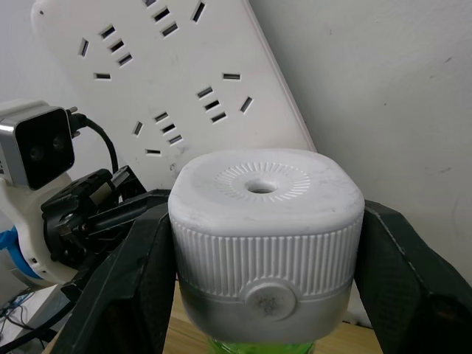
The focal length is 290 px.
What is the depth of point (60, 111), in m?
0.169
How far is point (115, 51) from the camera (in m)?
0.133
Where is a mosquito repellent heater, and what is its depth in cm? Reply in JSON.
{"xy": [265, 226], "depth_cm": 6.7}
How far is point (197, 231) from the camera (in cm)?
7.1
